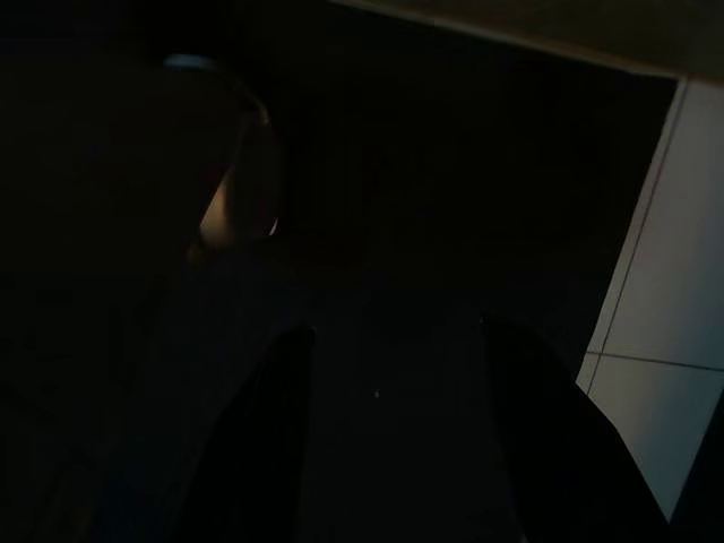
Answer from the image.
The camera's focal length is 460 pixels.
camera to point (648, 221) distance pls Approximately 70.1 cm.
camera to point (671, 481) distance pls Approximately 84.1 cm.
camera to point (648, 236) distance pls Approximately 70.7 cm.
camera to point (653, 287) distance pls Approximately 73.0 cm.
camera to point (662, 94) distance pls Approximately 65.4 cm.
camera to point (647, 83) distance pls Approximately 64.6 cm.
Give me the direct distance from point (653, 287) to point (662, 94). Approximately 29.2 cm.
